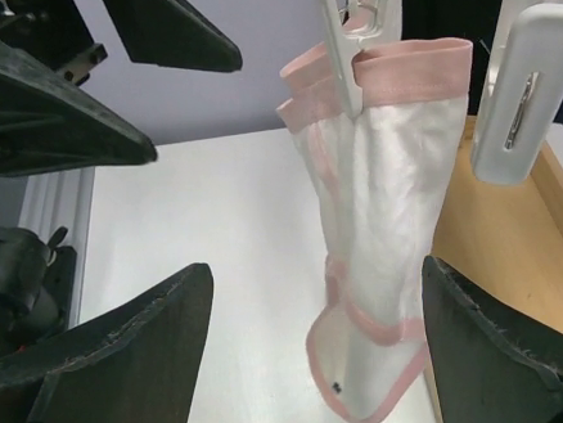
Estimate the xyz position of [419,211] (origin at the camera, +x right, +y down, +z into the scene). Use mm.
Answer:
(54, 0, 196)

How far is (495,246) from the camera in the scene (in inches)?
24.26

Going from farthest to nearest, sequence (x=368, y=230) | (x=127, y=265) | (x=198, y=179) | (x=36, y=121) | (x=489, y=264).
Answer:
(x=198, y=179) → (x=127, y=265) → (x=489, y=264) → (x=36, y=121) → (x=368, y=230)

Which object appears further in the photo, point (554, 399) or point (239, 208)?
point (239, 208)

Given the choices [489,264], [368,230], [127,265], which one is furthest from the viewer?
[127,265]

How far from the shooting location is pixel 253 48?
684mm

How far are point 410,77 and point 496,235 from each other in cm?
51.1

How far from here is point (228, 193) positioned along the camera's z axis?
70.4 cm

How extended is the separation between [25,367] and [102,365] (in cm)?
1.1

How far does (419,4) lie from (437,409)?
391mm

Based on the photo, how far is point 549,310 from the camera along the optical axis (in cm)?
55.9

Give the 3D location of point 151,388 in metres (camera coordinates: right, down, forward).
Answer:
(-0.025, 0.034, 0.102)

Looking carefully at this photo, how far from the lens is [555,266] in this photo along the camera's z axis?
1.940 feet

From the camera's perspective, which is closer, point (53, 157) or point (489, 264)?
point (53, 157)

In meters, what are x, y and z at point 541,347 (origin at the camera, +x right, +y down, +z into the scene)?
(0.042, 0.022, 0.078)

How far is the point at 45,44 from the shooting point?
0.26 m

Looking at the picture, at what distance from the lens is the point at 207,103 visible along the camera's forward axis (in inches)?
29.55

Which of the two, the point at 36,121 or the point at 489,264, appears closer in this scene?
the point at 36,121

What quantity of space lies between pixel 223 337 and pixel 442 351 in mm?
483

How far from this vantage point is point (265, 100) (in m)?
0.76

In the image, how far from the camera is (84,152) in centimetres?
23.2

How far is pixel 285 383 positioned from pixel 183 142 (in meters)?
0.42

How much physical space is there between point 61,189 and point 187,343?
0.67 m
